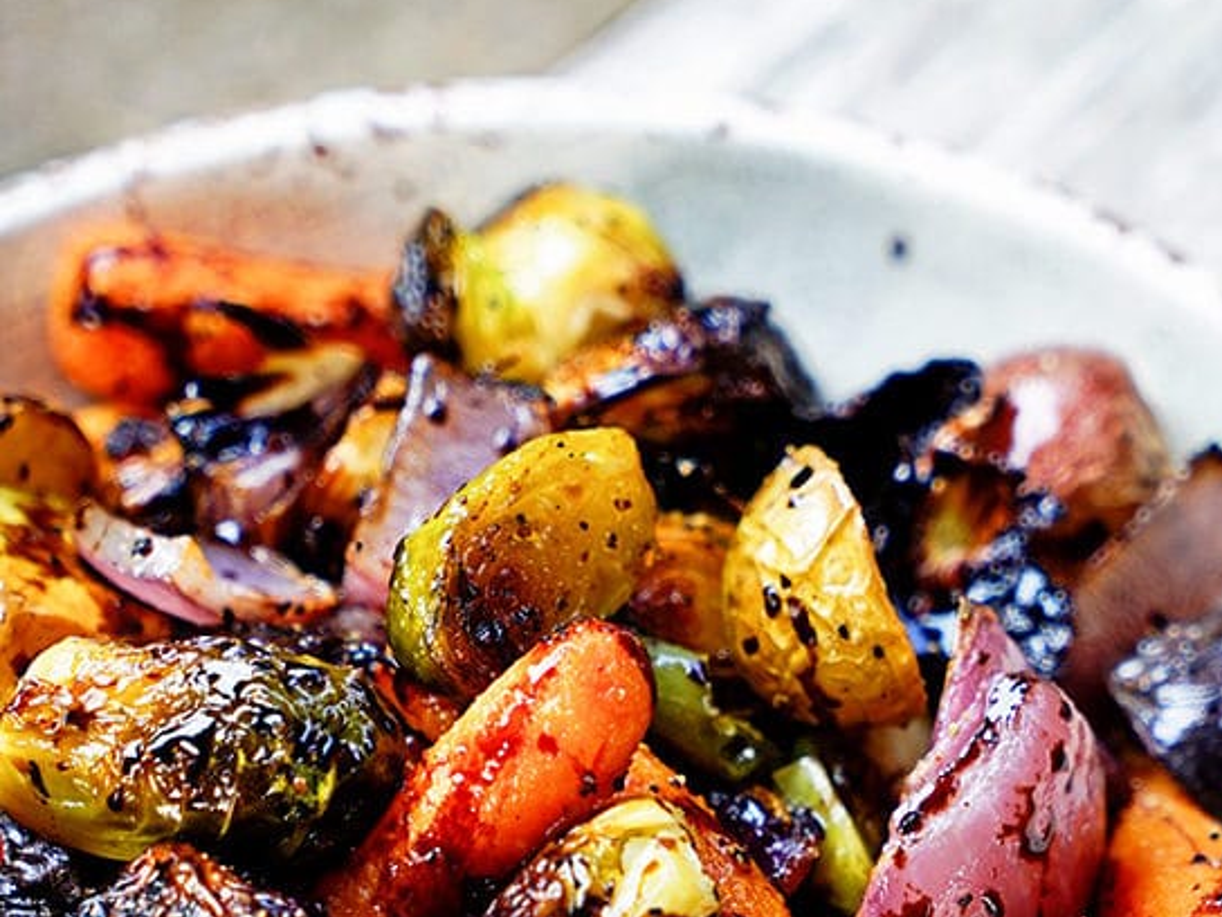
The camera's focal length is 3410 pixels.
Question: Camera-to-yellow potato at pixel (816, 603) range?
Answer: 41.2 centimetres

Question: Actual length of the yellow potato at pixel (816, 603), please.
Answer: 3.3 centimetres

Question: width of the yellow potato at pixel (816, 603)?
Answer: 2.0 centimetres

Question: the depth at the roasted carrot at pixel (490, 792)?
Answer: 38.6 centimetres

